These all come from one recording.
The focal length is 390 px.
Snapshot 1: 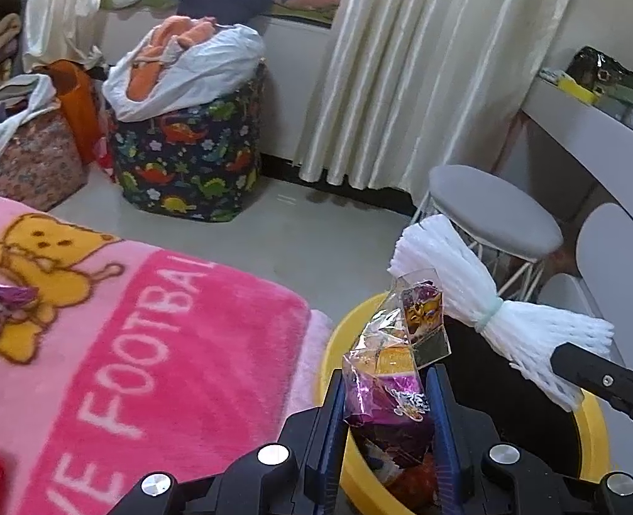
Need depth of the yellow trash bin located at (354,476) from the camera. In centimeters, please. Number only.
20.8
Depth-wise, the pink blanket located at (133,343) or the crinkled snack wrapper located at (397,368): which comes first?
crinkled snack wrapper
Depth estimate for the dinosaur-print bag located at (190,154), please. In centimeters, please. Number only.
107.4
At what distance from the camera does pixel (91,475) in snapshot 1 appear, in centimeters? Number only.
19.4
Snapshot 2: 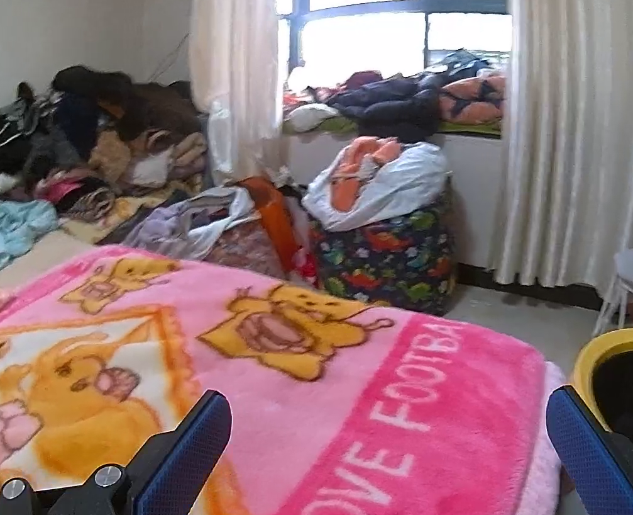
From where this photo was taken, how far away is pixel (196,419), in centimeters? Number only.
9.2
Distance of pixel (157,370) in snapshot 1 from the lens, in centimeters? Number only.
26.9
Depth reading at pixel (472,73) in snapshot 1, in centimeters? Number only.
108.7
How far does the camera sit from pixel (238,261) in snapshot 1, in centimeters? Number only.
116.0
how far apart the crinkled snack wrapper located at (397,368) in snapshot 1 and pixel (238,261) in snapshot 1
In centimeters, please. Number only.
108.1
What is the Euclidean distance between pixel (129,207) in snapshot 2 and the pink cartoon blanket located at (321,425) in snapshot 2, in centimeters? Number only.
155.9
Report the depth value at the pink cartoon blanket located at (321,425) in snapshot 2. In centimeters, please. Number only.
30.3
